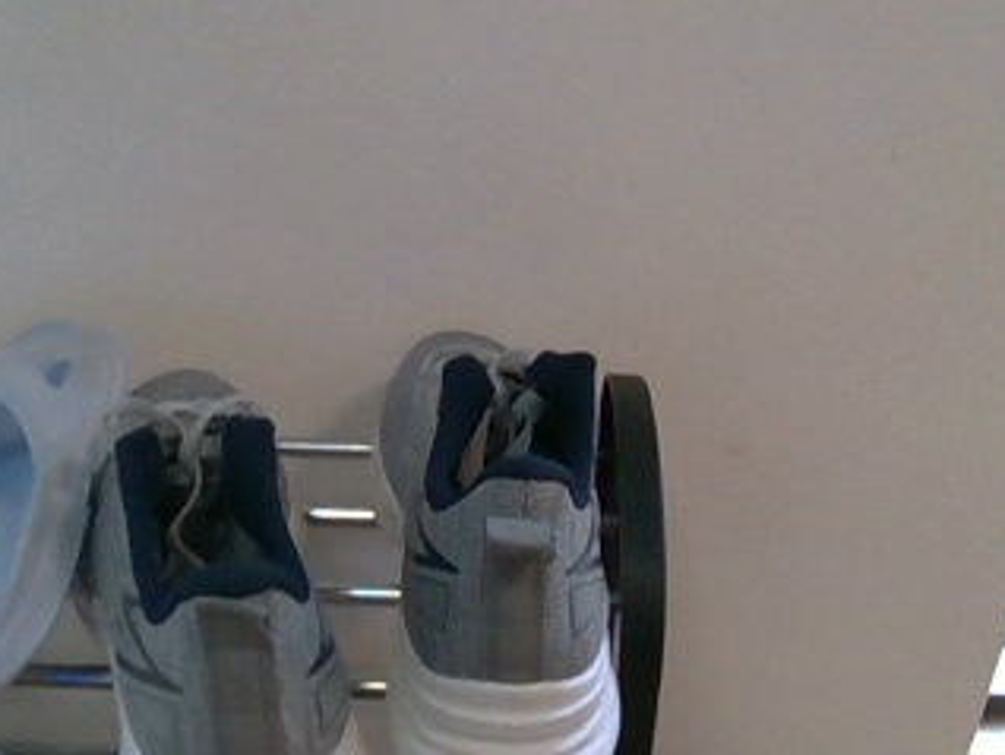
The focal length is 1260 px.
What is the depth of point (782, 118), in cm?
53.3
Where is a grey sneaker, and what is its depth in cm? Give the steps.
Location: (504, 693)
Opposite edges: (403, 565), (599, 557)
Span in pixels = √((599 - 403)² + (565 - 557)²) = 196 px
Physical span ≈ 7.0 cm
Distance from the camera = focal length · physical span / span in pixels = 1260 · 7.0 / 196 = 45.0 cm
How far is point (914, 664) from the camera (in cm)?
68.8
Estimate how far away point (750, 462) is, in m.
0.62
